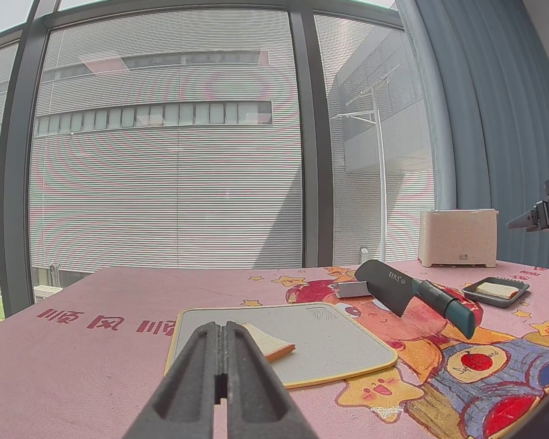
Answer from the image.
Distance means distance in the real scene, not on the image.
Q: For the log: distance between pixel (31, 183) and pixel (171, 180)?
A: 0.785 m.
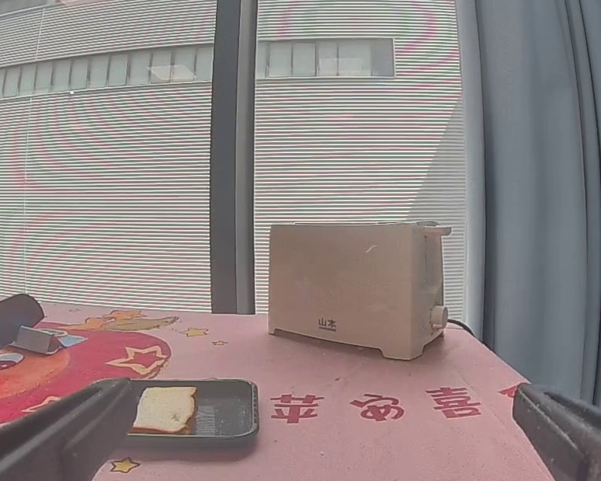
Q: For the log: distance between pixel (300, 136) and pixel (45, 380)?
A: 0.798 m.
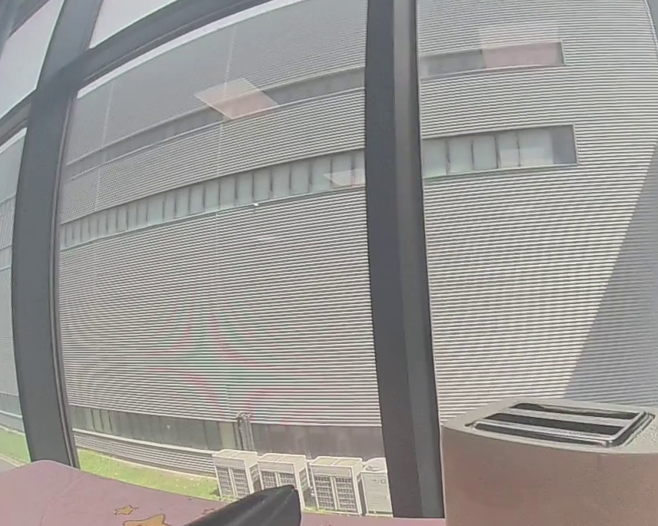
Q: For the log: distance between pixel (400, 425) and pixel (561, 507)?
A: 0.526 m.
